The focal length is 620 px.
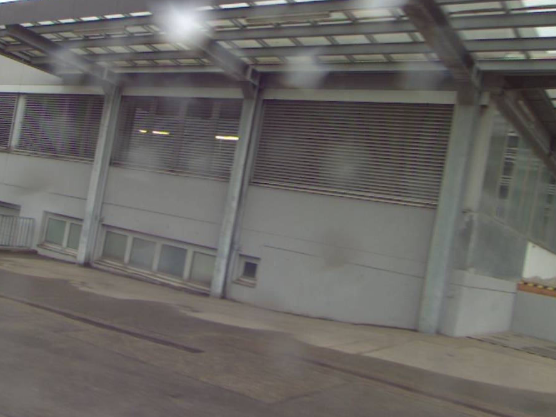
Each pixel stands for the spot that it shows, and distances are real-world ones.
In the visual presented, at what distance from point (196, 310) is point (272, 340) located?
267 centimetres

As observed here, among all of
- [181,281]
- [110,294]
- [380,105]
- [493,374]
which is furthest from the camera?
[181,281]

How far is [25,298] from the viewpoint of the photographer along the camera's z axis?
9.38m

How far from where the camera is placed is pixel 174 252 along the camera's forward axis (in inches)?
593

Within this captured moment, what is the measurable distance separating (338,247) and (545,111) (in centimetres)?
534

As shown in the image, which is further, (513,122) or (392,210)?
(513,122)

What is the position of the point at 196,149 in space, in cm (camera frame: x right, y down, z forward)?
(-387, -265, 2888)

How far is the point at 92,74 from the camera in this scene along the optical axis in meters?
15.5

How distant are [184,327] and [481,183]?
6291mm

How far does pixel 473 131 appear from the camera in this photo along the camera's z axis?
460 inches

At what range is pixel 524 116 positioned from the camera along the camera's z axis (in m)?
13.5

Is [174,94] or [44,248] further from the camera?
[44,248]

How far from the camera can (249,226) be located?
1387cm

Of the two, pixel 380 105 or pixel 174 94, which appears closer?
pixel 380 105

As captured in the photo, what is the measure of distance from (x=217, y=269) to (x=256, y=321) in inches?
114

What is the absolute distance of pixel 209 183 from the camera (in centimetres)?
1456

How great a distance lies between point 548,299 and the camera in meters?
15.2

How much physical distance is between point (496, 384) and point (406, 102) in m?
5.87

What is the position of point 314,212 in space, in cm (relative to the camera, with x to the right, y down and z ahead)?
(70, 8, 1316)

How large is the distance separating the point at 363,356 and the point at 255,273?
5448mm

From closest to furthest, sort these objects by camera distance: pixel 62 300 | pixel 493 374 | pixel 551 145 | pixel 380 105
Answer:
pixel 493 374 → pixel 62 300 → pixel 380 105 → pixel 551 145

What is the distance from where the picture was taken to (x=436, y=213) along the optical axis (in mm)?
11949

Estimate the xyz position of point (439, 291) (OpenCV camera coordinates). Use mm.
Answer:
(2765, 1404, 11412)
